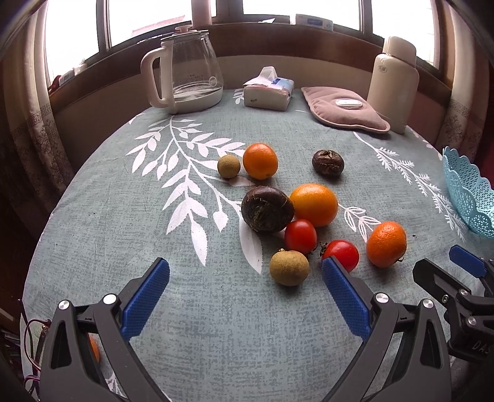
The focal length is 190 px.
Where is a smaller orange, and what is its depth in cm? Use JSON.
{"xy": [260, 161], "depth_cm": 19.0}
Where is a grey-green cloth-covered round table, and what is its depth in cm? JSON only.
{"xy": [191, 325], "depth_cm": 10.7}
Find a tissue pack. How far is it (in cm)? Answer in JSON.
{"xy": [268, 90], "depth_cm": 32.7}
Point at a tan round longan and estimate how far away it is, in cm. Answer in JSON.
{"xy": [288, 267], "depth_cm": 11.5}
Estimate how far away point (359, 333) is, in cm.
5.6
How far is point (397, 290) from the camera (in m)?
0.11
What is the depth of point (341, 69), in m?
0.45
